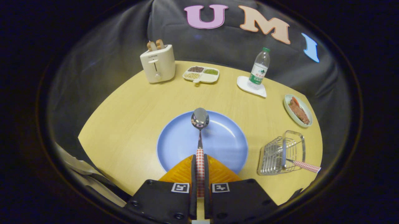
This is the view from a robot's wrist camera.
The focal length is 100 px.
So which is further, the spot at (260, 80) or the spoon at (199, 124)? Use a full sentence.
=> Looking at the spot at (260, 80) and the spoon at (199, 124), the one further back is the spot at (260, 80).
Between the spot at (178, 146) and the spot at (277, 68), what's closest to the camera? Use a full sentence.
=> When the spot at (178, 146) and the spot at (277, 68) are compared by distance to the camera, the closer is the spot at (178, 146).
For this image, determine the depth of the blue plate at (227, 140). A rough figure will do. Use a full sentence.
=> Along the camera's viewing axis, the blue plate at (227, 140) is 25 centimetres out.
Tell me the distance from the viewpoint to the spot at (194, 146). A rough figure will do. Use a full sentence.
=> From the lens, the spot at (194, 146) is about 24 centimetres away.
depth of the counter at (130, 118)
A rough figure will do. Use a full sentence.
=> As far as I can tell, the counter at (130, 118) is 28 centimetres from the camera.
